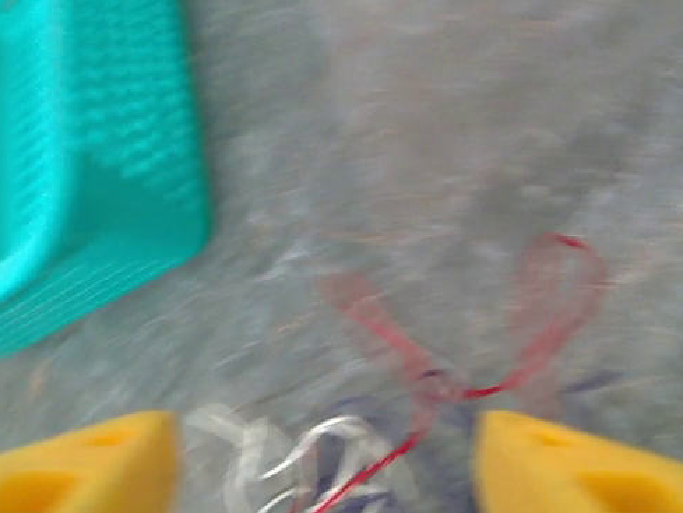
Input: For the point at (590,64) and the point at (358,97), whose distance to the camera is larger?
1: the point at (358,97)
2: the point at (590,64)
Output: 1: the point at (358,97)
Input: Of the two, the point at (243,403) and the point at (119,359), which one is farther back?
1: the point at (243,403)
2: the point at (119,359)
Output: 2: the point at (119,359)
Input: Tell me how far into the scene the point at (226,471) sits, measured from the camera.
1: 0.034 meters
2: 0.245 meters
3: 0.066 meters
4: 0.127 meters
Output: 2: 0.245 meters
